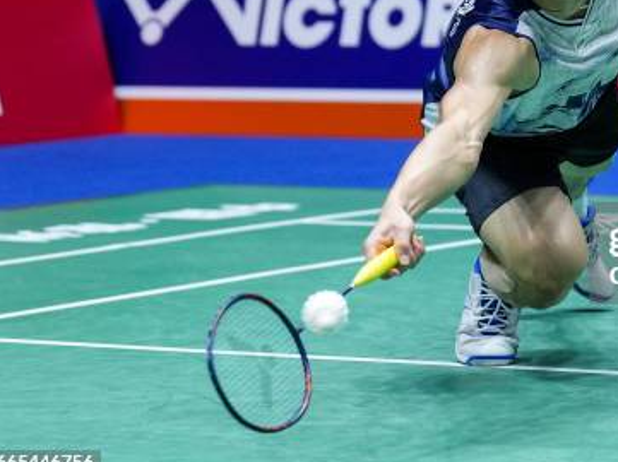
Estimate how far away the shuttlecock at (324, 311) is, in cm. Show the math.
Opposite edges: (300, 312), (349, 311)
Real size ≈ 9.8 cm
Size in pixels = √((349 − 300)² + (312 − 311)²) = 49 px
Focal length ≈ 3830 px
Depth = focal length × real size ÷ size in pixels = 3830 × 9.8 ÷ 49 = 766.0 cm
